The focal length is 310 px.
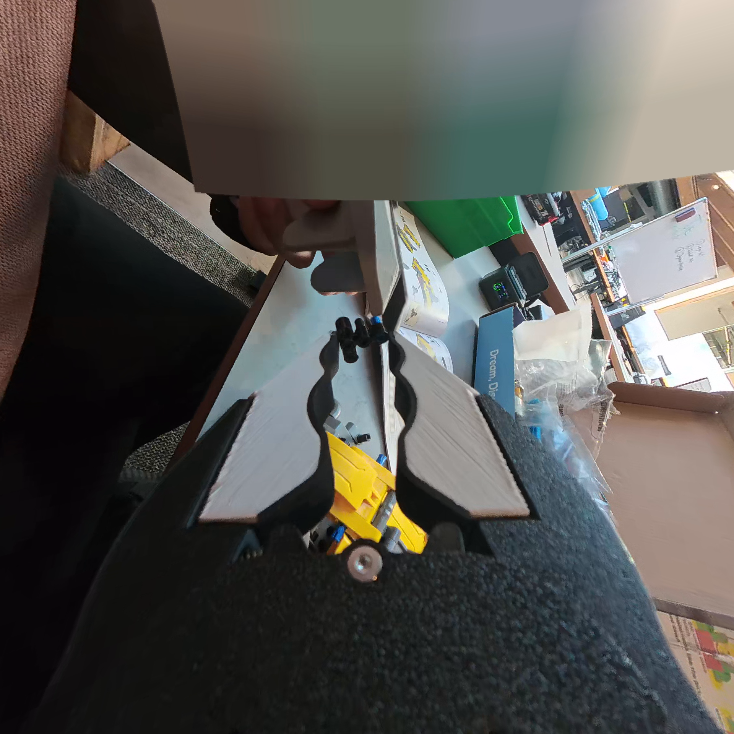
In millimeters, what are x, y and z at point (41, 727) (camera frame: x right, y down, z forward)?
(-41, 46, 39)

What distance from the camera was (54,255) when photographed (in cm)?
23.4

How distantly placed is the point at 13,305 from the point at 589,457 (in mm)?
426

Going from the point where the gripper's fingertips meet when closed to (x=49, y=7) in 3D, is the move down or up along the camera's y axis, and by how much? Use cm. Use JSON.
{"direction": "up", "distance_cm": 10.6}

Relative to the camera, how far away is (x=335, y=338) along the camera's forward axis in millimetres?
134

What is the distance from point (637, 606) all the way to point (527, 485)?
24 millimetres

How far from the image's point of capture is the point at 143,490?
0.584 m

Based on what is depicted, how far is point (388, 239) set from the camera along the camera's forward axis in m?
0.146

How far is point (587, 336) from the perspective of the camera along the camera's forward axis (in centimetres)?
31.8

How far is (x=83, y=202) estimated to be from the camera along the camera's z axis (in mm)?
279

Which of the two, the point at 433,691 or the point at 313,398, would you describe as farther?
the point at 313,398

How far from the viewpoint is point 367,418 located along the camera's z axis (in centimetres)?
25.8

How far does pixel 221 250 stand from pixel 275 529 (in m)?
1.088

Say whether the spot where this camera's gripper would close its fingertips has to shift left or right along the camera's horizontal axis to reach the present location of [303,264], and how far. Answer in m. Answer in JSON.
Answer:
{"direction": "left", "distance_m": 0.044}

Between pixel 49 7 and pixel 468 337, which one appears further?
pixel 468 337

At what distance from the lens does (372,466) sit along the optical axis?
7.05 inches

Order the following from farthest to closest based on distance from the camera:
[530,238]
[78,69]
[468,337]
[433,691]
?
[530,238] → [468,337] → [78,69] → [433,691]

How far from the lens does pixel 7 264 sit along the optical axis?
0.144m

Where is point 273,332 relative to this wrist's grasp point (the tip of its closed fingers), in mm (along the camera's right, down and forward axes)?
(-65, -10, 63)

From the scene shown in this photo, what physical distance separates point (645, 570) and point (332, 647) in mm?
538

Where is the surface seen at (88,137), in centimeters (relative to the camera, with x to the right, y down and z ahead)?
(-61.2, -50.5, 67.7)

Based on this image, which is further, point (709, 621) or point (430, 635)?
point (709, 621)

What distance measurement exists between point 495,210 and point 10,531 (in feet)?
1.869

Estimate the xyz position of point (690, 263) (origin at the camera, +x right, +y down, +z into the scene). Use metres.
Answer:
(2.810, -0.899, 2.677)

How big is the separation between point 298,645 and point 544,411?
0.329 m

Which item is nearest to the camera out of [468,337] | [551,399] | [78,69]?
[78,69]

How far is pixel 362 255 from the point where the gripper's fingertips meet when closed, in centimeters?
3.9
